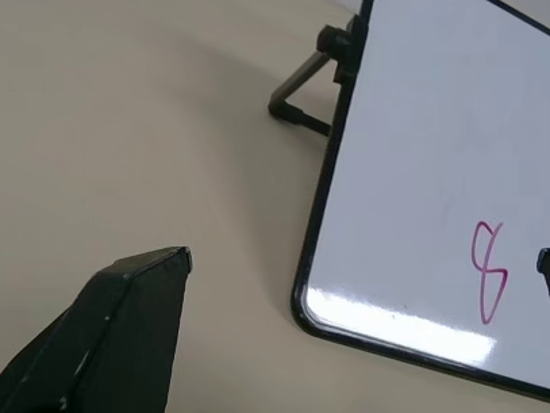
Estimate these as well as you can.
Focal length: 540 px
pixel (446, 387) distance from lens = 242 mm
pixel (245, 182) distance from pixel (356, 266) = 91 mm
direct distance pixel (291, 272)–pixel (292, 98) = 123 mm
pixel (245, 182) depth beyond pixel (168, 278) = 196 mm
